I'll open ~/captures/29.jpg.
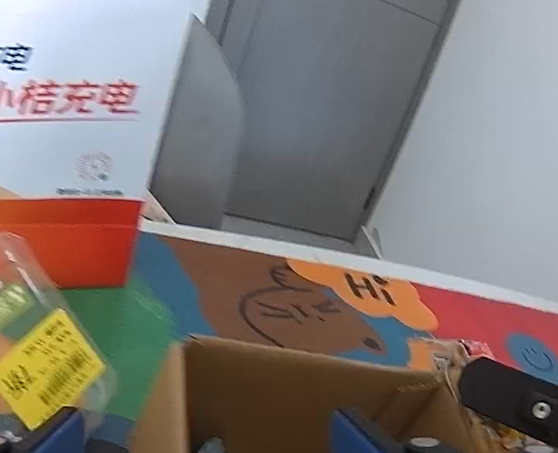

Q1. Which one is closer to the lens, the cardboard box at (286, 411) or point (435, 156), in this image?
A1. cardboard box at (286, 411)

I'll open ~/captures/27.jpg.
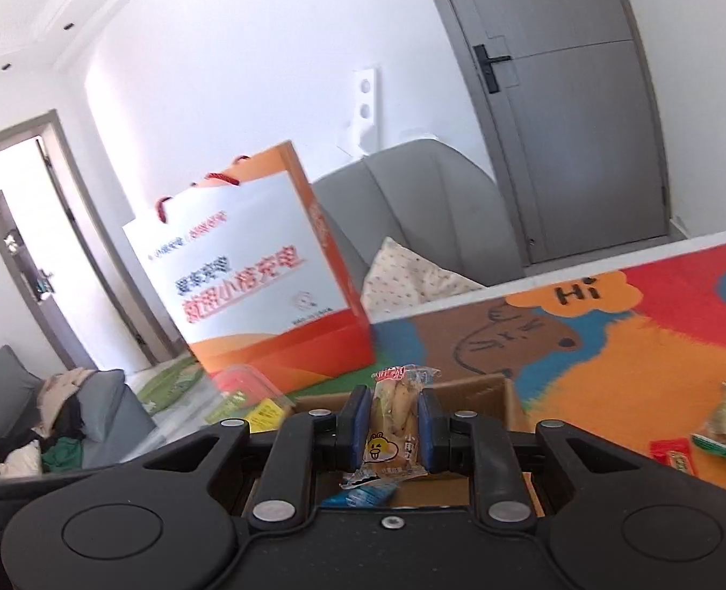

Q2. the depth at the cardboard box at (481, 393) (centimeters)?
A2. 23.0

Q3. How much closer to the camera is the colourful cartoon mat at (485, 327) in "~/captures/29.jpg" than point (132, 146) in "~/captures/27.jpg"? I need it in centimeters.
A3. 154.0

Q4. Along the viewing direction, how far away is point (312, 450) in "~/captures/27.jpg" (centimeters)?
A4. 8.0

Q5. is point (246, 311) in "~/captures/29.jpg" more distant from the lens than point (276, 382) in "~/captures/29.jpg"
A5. yes

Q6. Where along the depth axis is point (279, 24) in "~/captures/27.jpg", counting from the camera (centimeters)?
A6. 160.0

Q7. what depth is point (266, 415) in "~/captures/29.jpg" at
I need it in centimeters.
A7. 26.0

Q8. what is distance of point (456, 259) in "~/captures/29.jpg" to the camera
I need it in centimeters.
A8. 165.4

